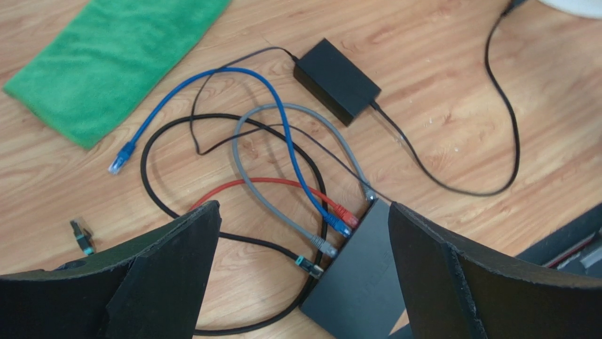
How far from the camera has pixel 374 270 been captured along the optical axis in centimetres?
35.2

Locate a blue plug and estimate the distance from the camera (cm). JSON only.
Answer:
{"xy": [338, 225], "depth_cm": 36.0}

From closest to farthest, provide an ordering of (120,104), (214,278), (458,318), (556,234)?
1. (458,318)
2. (214,278)
3. (120,104)
4. (556,234)

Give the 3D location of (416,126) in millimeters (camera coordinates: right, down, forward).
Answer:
(157, -64, 428)

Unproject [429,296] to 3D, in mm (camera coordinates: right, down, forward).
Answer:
(41, 41, 100)

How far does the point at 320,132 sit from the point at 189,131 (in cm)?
17.1

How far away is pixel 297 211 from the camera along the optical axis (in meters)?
0.39

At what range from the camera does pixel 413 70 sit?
0.45 m

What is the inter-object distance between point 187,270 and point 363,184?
31.5 centimetres

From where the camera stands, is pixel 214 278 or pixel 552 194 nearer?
pixel 214 278

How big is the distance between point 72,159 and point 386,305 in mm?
418

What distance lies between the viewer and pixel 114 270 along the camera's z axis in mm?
68

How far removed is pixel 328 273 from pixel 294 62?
0.937 ft

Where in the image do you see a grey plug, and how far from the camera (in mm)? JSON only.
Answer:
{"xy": [325, 247], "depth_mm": 357}

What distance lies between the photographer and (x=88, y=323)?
0.198ft

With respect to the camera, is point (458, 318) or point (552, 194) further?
point (552, 194)

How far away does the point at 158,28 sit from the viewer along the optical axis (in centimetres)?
40.9

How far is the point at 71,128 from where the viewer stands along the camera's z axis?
370 mm

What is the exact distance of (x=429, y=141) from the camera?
1.396ft
